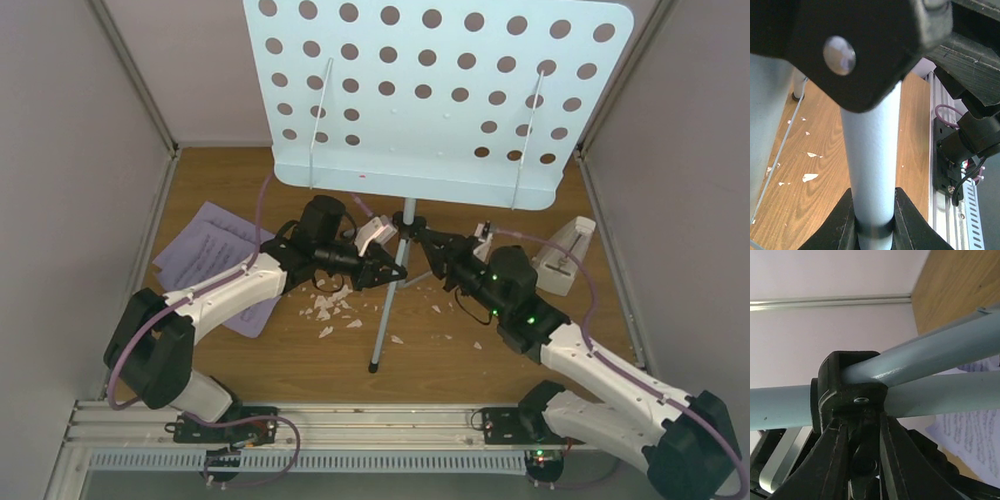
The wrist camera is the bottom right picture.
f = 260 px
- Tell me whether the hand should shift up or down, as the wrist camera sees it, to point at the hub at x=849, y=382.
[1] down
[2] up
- 2
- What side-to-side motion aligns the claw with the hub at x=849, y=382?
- left 0.6 cm
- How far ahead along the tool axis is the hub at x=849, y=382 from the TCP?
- 0.7 cm
